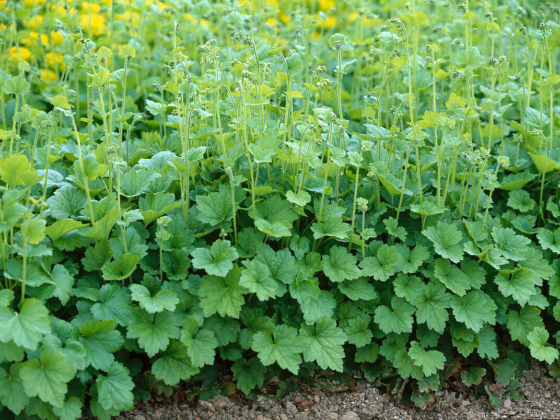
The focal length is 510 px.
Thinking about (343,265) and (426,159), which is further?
(426,159)

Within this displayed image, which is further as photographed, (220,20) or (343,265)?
(220,20)

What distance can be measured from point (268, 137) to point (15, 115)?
1.04 metres

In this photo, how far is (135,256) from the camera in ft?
6.65

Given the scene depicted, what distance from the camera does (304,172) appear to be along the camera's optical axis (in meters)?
2.23

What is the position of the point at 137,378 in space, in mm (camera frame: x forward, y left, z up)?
(2093, 580, -686)

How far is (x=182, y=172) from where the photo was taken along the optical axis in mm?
2394

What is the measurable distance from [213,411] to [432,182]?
1504 millimetres

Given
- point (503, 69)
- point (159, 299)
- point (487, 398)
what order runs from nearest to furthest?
1. point (159, 299)
2. point (487, 398)
3. point (503, 69)

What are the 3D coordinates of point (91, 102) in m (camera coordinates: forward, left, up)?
(2.51, 0.92, 0.53)

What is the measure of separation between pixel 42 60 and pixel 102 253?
2.85 meters

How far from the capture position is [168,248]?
7.16 feet

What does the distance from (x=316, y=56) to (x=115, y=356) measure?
244 cm

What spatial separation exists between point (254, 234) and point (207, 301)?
37 cm

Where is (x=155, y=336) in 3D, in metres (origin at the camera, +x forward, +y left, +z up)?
(1.95, 0.47, -0.48)

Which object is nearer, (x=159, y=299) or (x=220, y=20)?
(x=159, y=299)

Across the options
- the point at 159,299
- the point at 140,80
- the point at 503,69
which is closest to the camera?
the point at 159,299

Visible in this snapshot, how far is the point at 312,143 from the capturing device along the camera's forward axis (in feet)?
7.25

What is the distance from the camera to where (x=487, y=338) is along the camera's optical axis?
2383 millimetres

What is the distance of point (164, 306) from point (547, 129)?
2548 mm

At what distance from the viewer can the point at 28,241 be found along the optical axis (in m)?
1.91

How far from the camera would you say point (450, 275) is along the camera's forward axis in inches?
92.0

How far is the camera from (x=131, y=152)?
2922 millimetres
